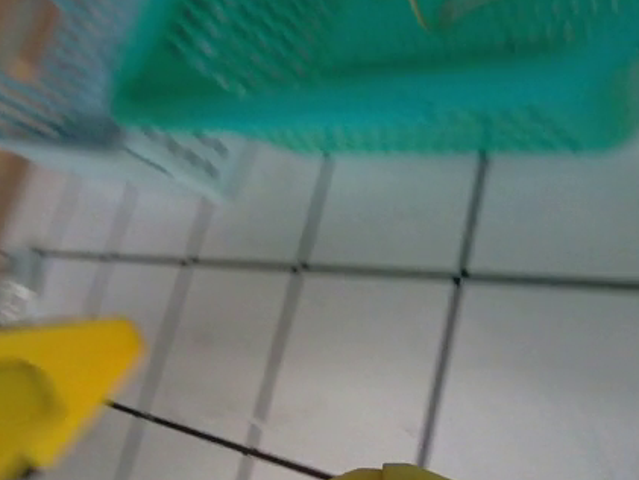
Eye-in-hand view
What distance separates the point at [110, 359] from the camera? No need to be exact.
around 23 centimeters
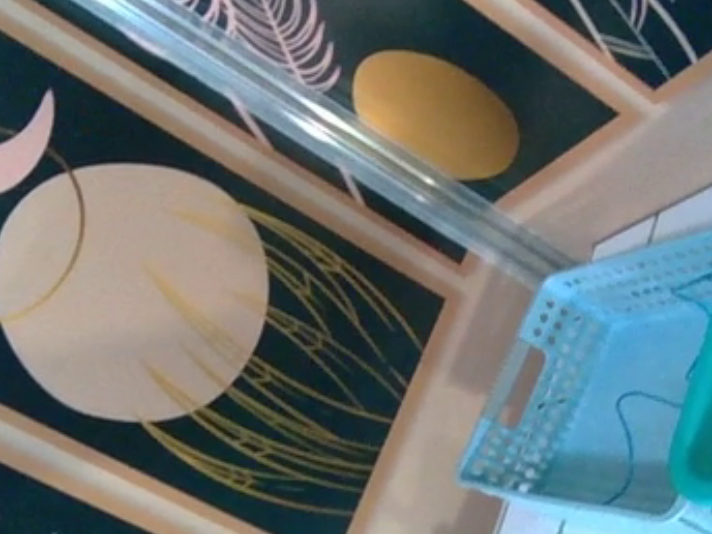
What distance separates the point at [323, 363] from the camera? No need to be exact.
around 82 centimeters
